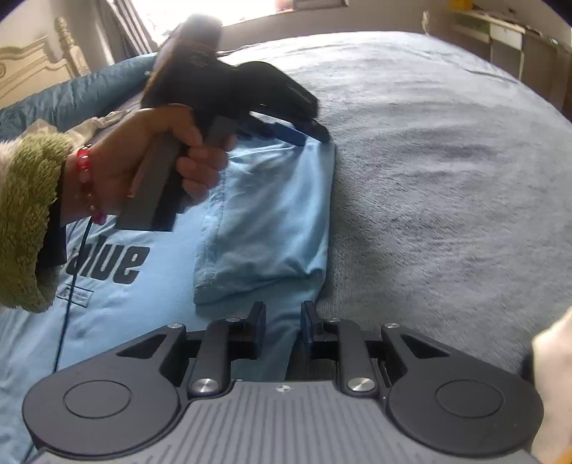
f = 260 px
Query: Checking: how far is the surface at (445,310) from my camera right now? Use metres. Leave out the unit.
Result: 0.144
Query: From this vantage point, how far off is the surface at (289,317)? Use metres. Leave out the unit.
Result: 0.165
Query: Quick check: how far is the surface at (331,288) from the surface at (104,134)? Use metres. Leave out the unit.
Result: 0.778
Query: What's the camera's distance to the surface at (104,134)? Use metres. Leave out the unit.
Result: 0.598
